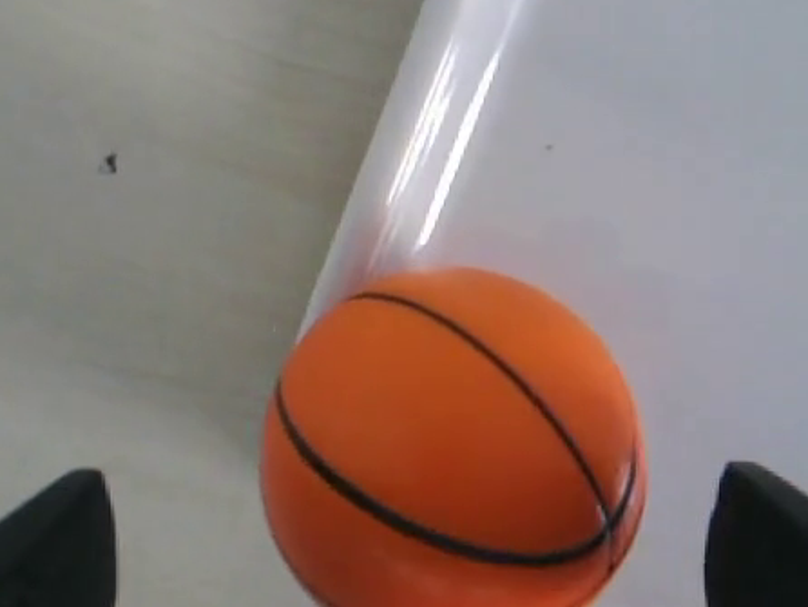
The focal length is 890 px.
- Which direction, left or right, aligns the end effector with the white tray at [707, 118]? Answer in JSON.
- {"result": "right"}
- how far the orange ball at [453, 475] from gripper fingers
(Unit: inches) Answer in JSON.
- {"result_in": 0.4}
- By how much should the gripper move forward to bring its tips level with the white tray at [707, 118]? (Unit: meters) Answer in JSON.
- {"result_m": 0.059}
